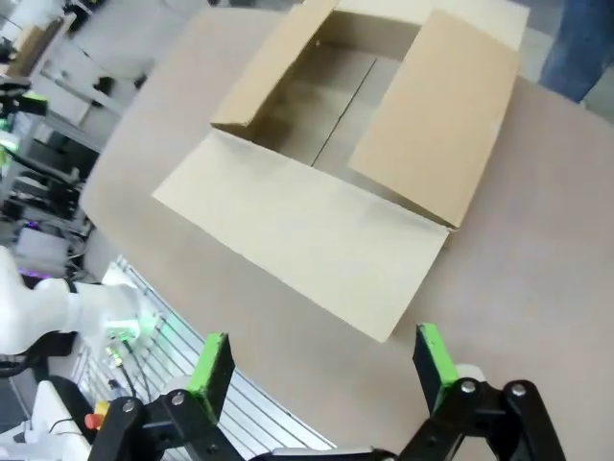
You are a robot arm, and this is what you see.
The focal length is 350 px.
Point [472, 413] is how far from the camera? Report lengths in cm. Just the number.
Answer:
8.3
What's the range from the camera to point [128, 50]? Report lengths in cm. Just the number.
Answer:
231.6
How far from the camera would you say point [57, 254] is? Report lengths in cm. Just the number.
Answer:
181.8
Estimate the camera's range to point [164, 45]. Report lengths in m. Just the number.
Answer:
2.119
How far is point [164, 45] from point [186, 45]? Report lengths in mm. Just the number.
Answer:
1854
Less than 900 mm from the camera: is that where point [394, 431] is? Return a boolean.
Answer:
true
